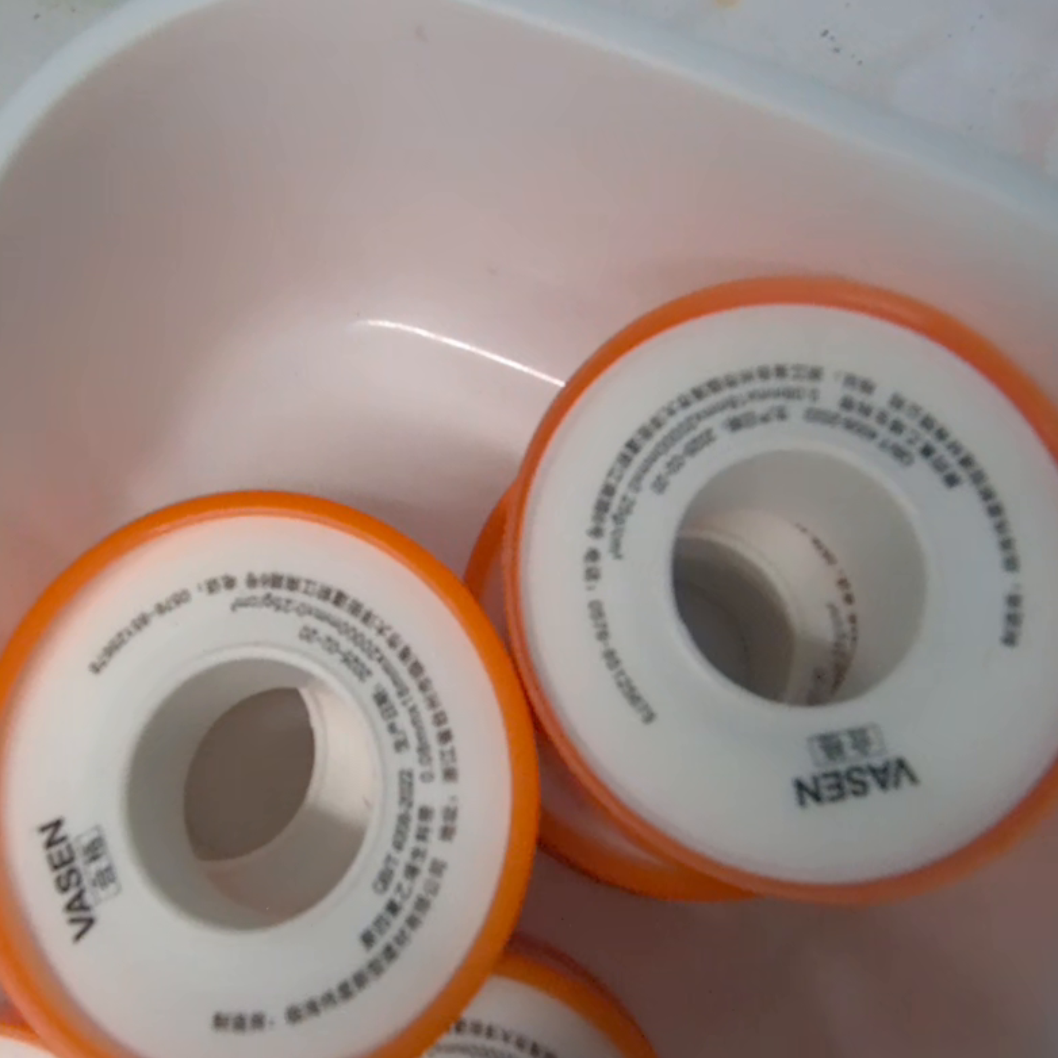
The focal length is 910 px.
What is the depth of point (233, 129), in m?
0.137
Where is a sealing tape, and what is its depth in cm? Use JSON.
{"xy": [812, 583], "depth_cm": 13.0}
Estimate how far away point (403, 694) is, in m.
0.111
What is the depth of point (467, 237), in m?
0.155
